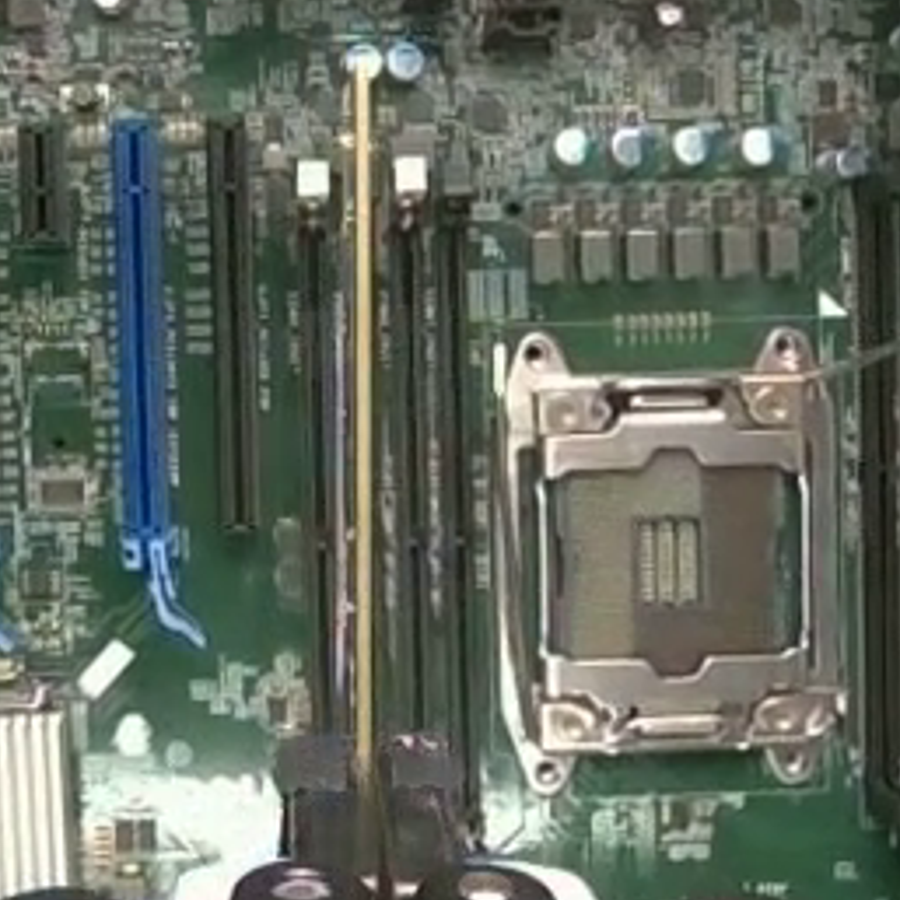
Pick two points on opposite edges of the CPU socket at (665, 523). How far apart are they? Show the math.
True size ~ 8.4 cm
Opposite edges: (662, 376), (672, 750)
Size in the image = sqrt((672 - 662)**2 + (750 - 376)**2) = 374 px
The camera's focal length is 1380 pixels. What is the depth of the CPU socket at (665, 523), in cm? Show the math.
Depth = focal length * true size / size in the image = 1380 * 8.4 / 374 = 31.0 cm
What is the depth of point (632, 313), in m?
0.310
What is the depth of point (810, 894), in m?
0.313
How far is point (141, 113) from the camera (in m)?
0.309
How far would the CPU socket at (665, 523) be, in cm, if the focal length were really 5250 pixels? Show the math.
Depth = focal length * true size / size in the image = 5250 * 8.4 / 374 = 117.9 cm
